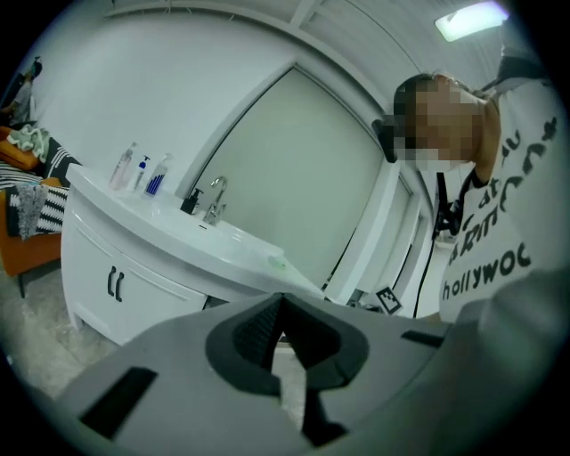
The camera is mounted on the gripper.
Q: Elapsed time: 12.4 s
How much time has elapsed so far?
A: The elapsed time is 12.4 seconds.
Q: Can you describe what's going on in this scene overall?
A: A dark gripper points toward a white vanity with a sink, a tap and several bottles, set below a large mirror or pale panel. A person in a white top with dark lettering stands close by on the right, their face pixelated. On the far left, another person is partly visible behind an orange seat with patterned fabric on it.
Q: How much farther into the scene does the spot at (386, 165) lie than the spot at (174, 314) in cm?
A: 108
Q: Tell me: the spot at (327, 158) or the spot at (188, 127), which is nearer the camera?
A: spot at (188, 127)
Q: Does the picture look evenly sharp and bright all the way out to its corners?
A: No, the corners fade to black around a curved, wide-angle view that looks a little soft.
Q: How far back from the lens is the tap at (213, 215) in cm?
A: 67
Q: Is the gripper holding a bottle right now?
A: No, it isn't.
